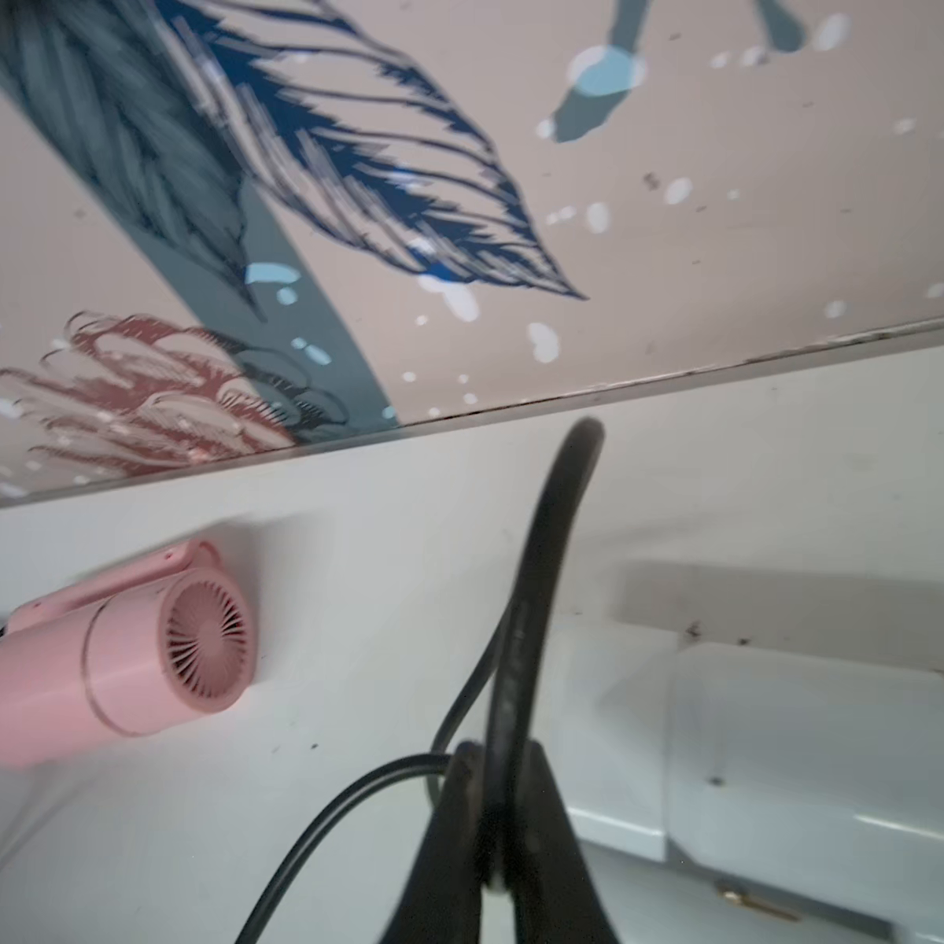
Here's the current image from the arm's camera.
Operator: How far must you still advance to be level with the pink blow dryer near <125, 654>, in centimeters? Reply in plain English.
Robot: 11.1 cm from the fingertips.
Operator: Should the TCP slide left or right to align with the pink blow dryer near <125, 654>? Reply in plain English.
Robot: My answer: left.
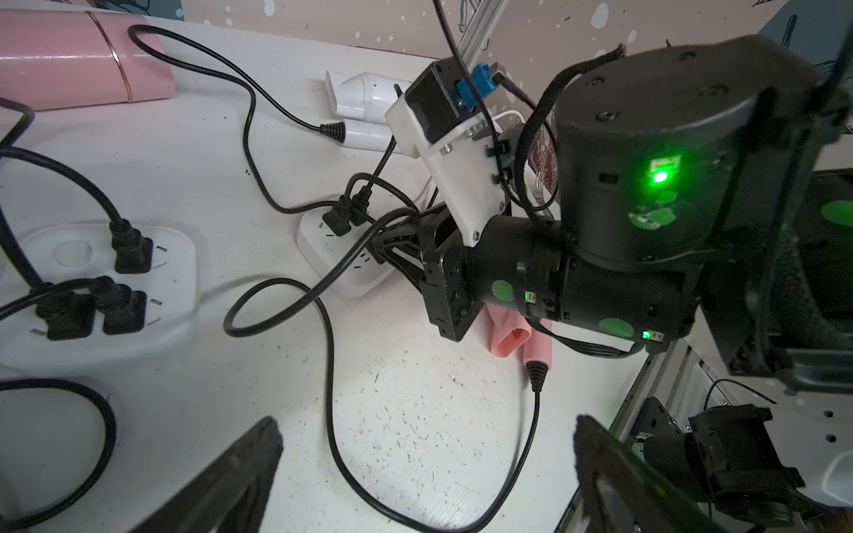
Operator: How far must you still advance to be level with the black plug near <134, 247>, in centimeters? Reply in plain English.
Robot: 12.3 cm from the fingertips.
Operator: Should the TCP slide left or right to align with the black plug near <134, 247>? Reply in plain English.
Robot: My answer: left.
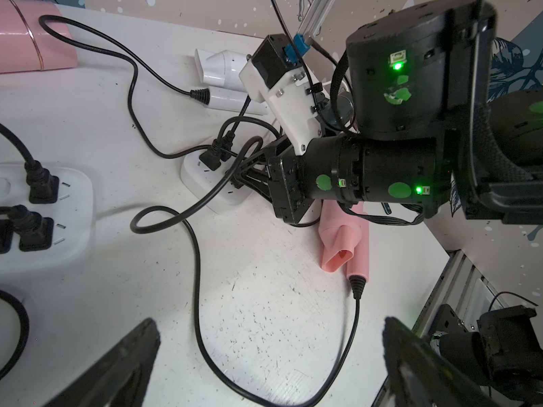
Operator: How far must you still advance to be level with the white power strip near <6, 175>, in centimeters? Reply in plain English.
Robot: 12.9 cm from the fingertips.
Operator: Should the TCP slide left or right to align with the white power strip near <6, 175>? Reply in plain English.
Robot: My answer: left.
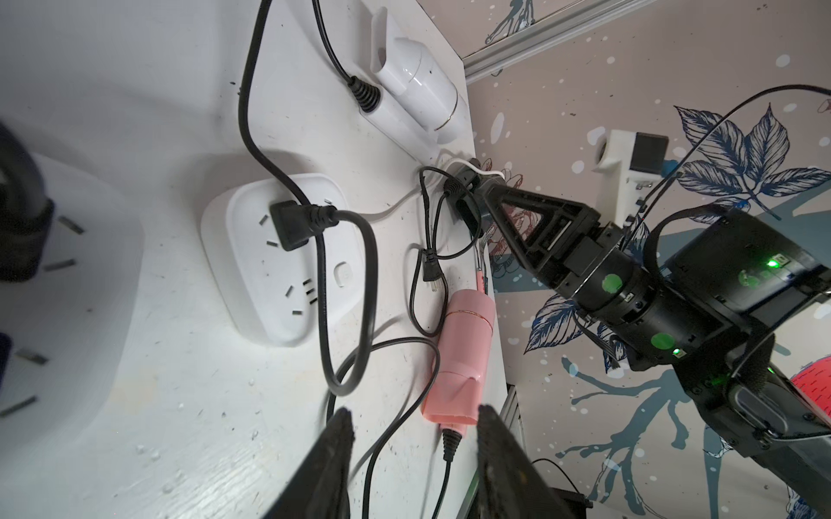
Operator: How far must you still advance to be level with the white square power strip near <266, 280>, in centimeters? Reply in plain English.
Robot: 7.9 cm from the fingertips.
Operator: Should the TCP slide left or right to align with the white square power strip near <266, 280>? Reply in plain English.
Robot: My answer: left.
